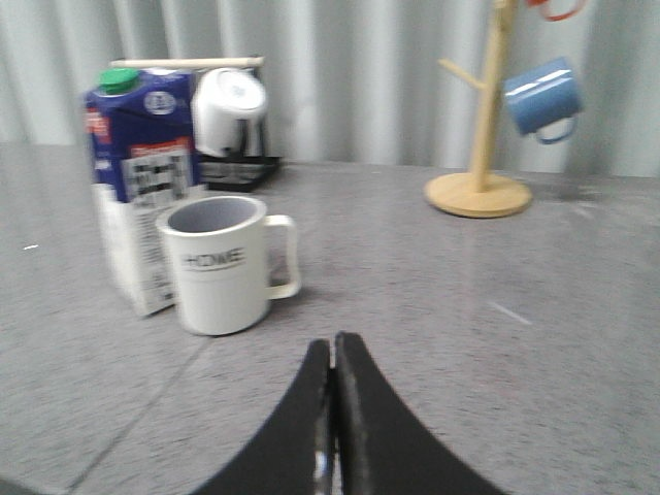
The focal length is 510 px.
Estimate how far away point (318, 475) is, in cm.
6.6
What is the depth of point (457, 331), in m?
0.419
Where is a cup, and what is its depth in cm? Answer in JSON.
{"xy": [213, 239], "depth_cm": 38.6}
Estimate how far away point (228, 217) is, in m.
0.447
